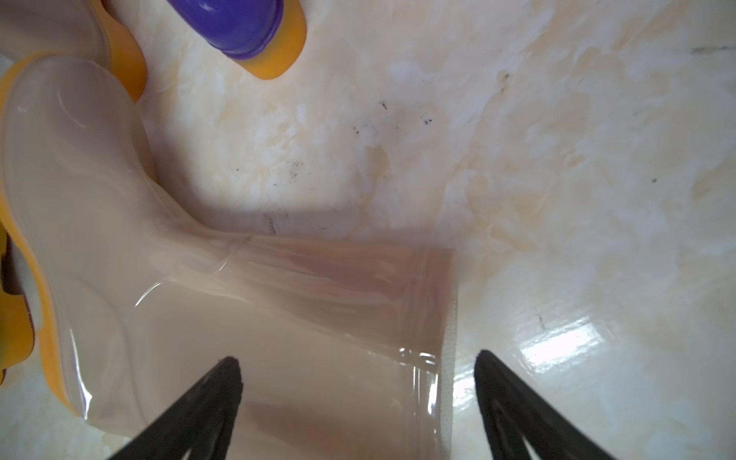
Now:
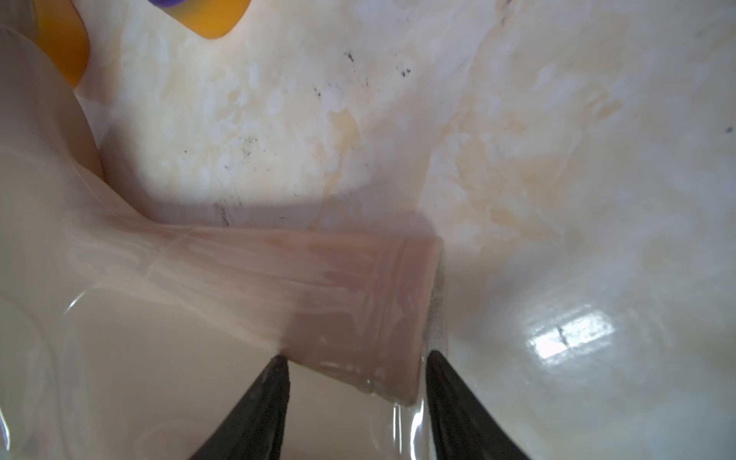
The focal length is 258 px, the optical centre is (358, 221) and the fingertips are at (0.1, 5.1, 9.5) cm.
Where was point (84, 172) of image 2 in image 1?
[155, 185]
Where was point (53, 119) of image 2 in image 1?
[131, 141]
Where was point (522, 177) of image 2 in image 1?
[514, 205]
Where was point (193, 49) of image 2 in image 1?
[248, 86]
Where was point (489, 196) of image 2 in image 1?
[490, 218]
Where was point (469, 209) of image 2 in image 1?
[474, 227]
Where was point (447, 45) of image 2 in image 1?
[460, 104]
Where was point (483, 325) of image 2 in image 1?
[484, 314]
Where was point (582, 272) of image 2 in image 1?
[557, 276]
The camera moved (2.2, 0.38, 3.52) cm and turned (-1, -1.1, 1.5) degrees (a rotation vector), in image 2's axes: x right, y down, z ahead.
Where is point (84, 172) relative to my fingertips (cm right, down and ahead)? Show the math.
In image 1: (155, 185)
Lens distortion: small
Corrected for the turn = (155, 185) rotated by (1, 1.1, -1.5) degrees = (162, 186)
Shift in x = 162 − 84 = 78 px
Pixels from centre = 162 − 358 = -196 px
Depth = (focal length × move right − pixels from centre × move ahead) ÷ shift = (258 × 2.2 − (-196) × 3.52) ÷ 78 = (567.6 − (-689.92)) ÷ 78 = 1257.52 ÷ 78 = 16.1 cm
Right of the camera ≈ -17.1 cm
Down from the camera ≈ -2.8 cm
From the fingertips = (right, down, depth) − fingertips = (-17.1, -2.8, 16.1) − (0.1, 5.1, 9.5) = (-17.2, -7.9, 6.6) cm
Between the fingers? no
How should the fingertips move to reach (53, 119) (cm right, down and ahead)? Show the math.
In image 1: (131, 141)
Lens distortion: small
Corrected for the turn = (131, 141) rotated by (1, 1.1, -1.5) degrees = (136, 143)
Shift in x = 136 − 53 = 83 px
Pixels from centre = 136 − 358 = -222 px
Depth = (focal length × move right − pixels from centre × move ahead) ÷ shift = (258 × 2.2 − (-222) × 3.52) ÷ 83 = (567.6 − (-781.44)) ÷ 83 = 1349.04 ÷ 83 = 16.3 cm
Right of the camera ≈ -19.4 cm
Down from the camera ≈ -5.9 cm
From the fingertips = (right, down, depth) − fingertips = (-19.4, -5.9, 16.3) − (0.1, 5.1, 9.5) = (-19.5, -11.0, 6.8) cm
Between the fingers? no
